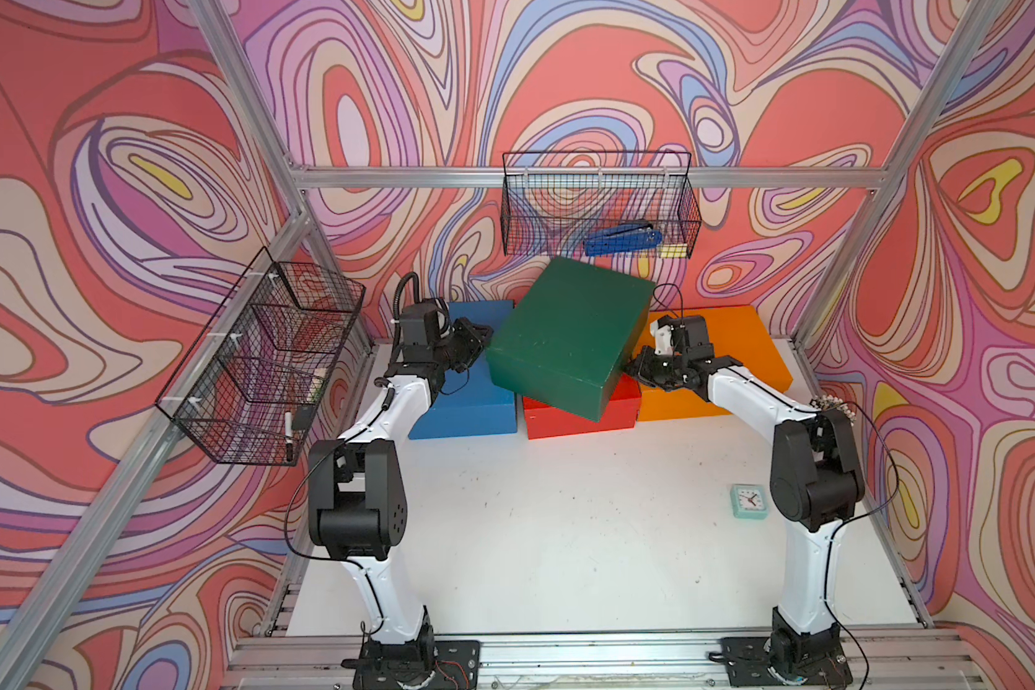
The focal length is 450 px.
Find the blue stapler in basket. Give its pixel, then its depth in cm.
(626, 237), 83.1 cm
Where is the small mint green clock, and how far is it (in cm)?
(749, 504), 91.1 cm
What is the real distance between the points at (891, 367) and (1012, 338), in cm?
25.5
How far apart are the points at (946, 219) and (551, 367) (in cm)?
73.7
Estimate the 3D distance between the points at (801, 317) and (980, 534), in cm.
65.0
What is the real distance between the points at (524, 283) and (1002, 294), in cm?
87.4
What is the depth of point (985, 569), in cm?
72.6
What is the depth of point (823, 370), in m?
1.19
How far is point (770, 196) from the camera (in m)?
0.97
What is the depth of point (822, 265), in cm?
109.7
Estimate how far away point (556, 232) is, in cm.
102.6
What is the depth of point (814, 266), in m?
1.10
